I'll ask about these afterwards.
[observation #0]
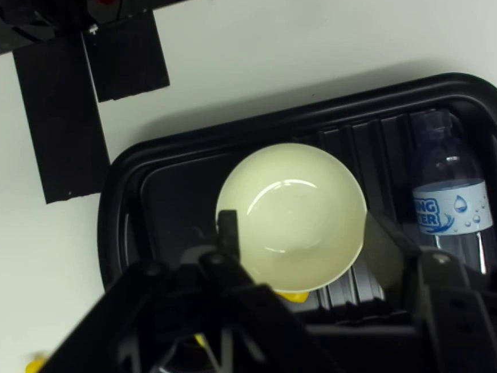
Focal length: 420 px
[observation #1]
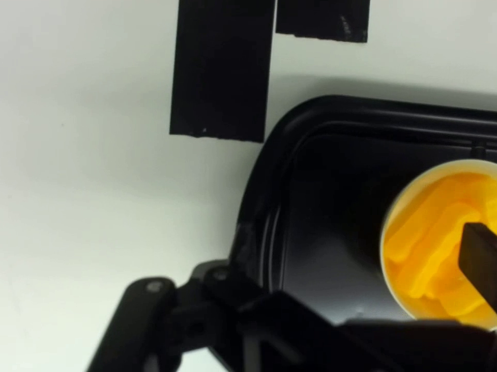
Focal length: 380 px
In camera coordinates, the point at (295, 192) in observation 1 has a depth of 20.1 cm.
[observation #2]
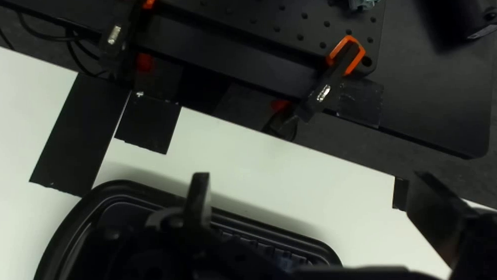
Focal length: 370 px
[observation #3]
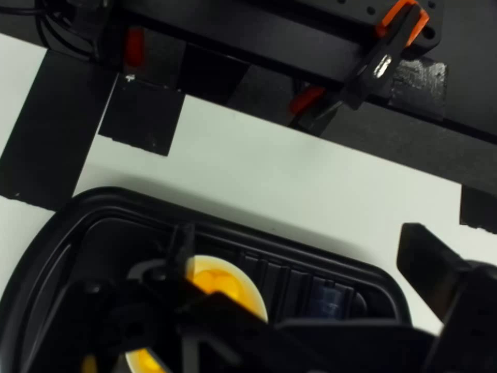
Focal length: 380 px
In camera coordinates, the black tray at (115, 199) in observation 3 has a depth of 22.3 cm.
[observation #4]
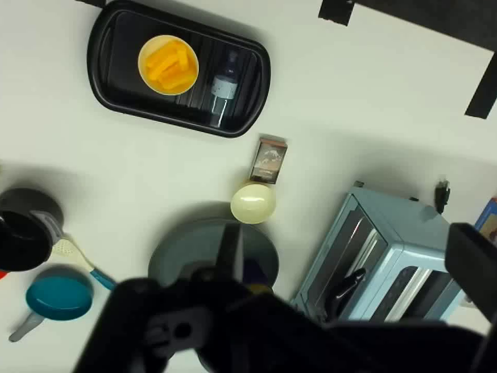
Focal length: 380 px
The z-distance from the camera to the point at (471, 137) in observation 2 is 41.8 cm.
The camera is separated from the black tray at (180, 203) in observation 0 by 26.8 cm.
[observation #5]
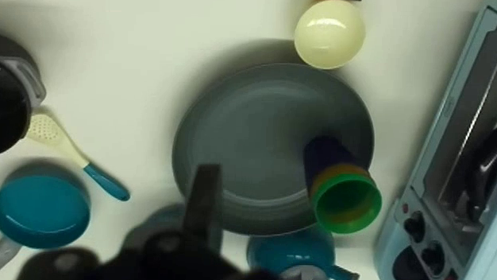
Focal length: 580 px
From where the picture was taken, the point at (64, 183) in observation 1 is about 20.6 cm away.
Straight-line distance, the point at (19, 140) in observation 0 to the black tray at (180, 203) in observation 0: 11.9 cm.
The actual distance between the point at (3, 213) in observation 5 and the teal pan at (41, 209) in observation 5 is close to 4.5 cm.
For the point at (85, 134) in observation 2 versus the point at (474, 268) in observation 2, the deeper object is the point at (85, 134) in observation 2.
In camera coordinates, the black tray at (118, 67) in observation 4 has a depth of 56.2 cm.
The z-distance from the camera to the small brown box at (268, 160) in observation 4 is 65.6 cm.
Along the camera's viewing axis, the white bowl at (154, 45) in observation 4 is 53.9 cm out.
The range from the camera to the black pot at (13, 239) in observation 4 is 66.0 cm.
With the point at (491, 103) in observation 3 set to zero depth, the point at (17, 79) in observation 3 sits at -8.5 cm.
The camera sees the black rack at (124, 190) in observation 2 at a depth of 29.6 cm.
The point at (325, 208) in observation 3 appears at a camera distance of 29.0 cm.
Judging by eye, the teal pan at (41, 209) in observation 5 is 73.5 cm from the camera.
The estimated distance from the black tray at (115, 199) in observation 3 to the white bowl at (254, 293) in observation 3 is 10.0 cm.
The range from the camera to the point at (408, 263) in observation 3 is 15.5 cm.
